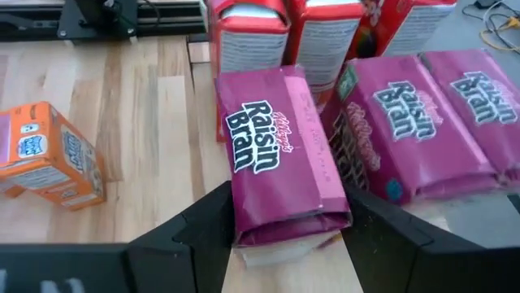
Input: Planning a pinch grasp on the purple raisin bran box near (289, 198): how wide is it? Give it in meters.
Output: I'd estimate 0.036 m.
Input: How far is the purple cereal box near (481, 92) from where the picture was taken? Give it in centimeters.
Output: Looks like 11.9 cm.
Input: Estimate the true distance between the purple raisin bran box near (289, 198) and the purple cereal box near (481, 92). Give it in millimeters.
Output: About 107 mm.
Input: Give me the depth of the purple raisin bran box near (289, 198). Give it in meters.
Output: It's 0.083 m away.
